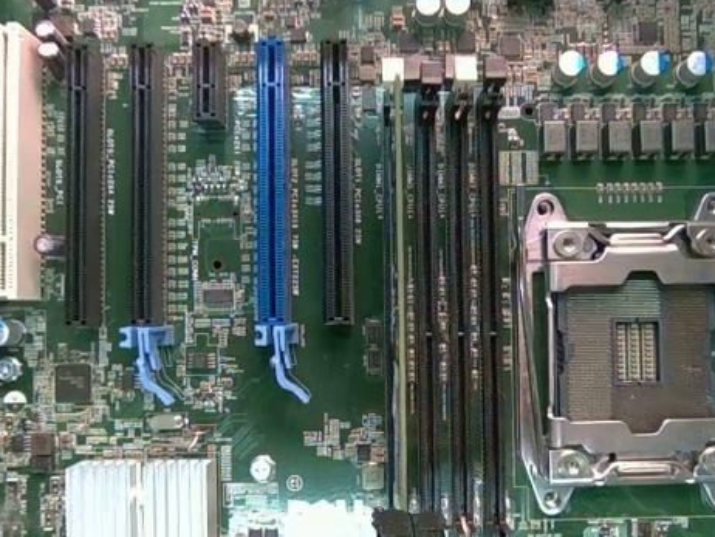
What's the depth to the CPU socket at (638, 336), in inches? Approx. 7.6 inches
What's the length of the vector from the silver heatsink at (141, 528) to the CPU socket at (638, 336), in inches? Approx. 6.7 inches
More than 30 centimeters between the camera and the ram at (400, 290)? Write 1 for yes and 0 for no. 0
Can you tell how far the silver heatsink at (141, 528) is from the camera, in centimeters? Approx. 18.8 centimeters
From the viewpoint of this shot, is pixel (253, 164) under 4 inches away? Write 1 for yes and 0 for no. 0
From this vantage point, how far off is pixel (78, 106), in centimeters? Approx. 20.2 centimeters
